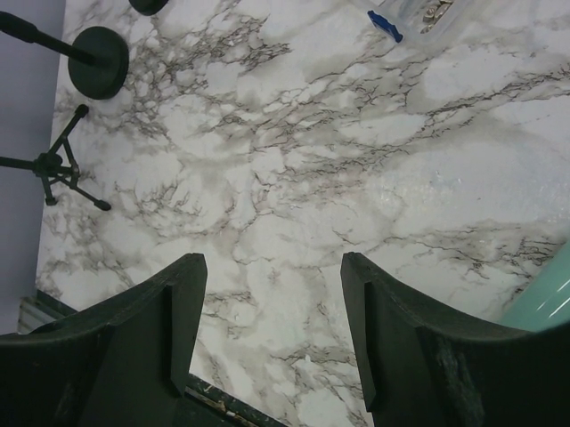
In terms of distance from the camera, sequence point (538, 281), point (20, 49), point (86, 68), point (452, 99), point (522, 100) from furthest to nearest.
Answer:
point (20, 49) > point (86, 68) > point (452, 99) > point (522, 100) > point (538, 281)

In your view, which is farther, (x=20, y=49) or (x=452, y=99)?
(x=20, y=49)

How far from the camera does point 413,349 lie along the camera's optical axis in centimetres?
6.8

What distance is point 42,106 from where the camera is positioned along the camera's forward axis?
26.82 inches

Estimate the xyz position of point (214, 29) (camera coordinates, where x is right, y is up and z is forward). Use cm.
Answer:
(-9.0, 23.0, 42.9)

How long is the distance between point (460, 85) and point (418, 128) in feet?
0.142

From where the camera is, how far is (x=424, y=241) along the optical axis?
278 millimetres

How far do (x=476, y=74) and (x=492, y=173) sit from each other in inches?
3.08

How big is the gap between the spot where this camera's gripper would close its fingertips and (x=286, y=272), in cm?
20.5

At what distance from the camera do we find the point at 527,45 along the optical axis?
24.6cm

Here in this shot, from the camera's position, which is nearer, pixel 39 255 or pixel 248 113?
pixel 248 113

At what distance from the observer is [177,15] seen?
1.542ft

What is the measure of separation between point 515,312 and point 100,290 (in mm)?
545

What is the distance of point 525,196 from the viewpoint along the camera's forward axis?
24.2cm

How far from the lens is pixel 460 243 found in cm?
26.3

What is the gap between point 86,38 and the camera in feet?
1.808

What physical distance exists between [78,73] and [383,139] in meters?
0.506

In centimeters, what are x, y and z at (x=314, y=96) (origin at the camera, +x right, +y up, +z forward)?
(2.7, 11.7, 34.3)

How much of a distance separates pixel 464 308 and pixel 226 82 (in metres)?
0.340

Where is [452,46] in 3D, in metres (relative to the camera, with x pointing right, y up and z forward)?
(0.131, 0.134, 0.274)

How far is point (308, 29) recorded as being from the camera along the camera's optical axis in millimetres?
351

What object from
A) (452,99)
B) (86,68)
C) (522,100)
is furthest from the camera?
(86,68)

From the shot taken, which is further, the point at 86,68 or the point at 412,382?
the point at 86,68

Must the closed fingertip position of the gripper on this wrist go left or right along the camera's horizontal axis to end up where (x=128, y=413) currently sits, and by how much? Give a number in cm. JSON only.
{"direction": "left", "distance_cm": 3.0}

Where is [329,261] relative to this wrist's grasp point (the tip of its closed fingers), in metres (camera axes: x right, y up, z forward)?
(0.045, -0.023, 0.175)

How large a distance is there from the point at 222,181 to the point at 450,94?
0.819ft

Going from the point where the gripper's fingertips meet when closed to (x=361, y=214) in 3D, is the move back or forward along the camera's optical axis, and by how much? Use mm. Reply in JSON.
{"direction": "forward", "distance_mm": 161}
